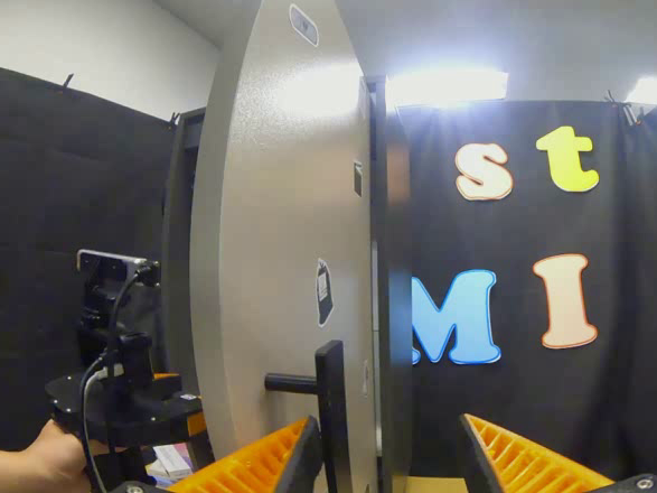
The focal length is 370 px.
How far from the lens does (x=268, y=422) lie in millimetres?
138

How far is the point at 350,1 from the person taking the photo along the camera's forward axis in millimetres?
1687

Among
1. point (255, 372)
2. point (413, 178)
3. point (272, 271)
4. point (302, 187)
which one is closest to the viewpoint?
point (255, 372)

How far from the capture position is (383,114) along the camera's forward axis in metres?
0.427

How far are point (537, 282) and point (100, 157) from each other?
2.011 m

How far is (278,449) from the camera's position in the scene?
109mm

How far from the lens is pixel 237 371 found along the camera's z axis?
12.8cm

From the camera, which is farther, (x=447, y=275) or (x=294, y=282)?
(x=447, y=275)

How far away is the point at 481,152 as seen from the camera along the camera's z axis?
1.022 metres

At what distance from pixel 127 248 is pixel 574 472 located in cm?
172.2

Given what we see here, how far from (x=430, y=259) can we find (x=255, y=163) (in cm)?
85.3

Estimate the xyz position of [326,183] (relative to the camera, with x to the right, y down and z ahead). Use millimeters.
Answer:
(-2, -52, 254)

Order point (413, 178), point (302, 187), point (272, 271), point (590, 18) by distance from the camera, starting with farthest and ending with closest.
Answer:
point (590, 18), point (413, 178), point (302, 187), point (272, 271)

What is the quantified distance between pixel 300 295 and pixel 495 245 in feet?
2.770

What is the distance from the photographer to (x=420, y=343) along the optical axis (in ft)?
2.827

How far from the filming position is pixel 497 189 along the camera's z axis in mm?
957

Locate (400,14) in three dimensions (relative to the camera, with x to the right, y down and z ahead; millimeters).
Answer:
(364, -1646, 1737)

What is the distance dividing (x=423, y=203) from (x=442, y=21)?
65.53 inches

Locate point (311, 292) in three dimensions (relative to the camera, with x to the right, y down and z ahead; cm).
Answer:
(-1.0, 3.1, 21.2)

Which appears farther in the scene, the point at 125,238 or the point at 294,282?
the point at 125,238

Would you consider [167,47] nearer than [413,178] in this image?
No

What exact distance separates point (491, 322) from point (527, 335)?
0.105 metres

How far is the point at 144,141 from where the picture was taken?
1.657m
